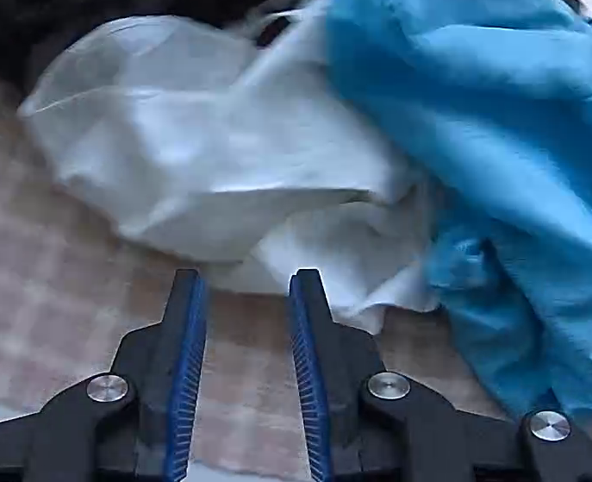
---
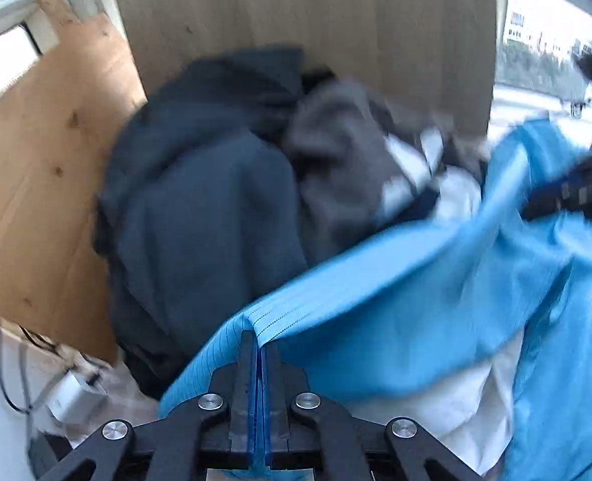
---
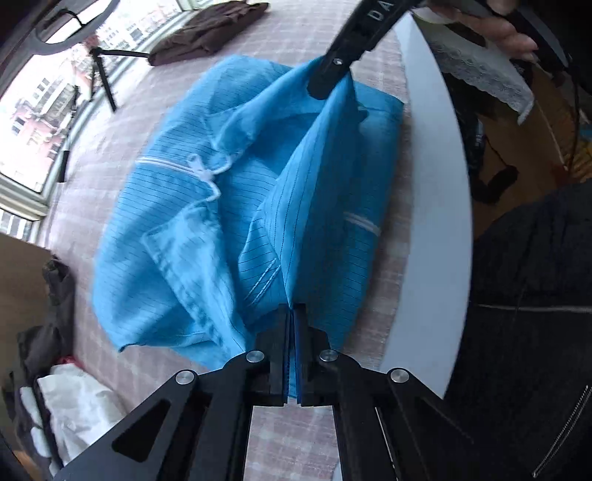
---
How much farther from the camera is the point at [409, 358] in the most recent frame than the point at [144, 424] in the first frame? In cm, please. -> 8.4cm
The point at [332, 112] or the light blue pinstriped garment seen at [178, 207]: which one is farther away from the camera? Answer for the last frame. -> the light blue pinstriped garment seen at [178, 207]
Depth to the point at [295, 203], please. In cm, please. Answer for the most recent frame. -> about 11.0cm
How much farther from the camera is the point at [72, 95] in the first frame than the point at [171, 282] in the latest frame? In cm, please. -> 8.9cm
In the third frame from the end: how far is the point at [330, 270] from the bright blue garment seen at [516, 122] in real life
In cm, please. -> about 12.3cm
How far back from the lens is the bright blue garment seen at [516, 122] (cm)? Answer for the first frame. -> about 25.5cm
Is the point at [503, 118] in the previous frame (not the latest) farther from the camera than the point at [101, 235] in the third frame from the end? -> yes
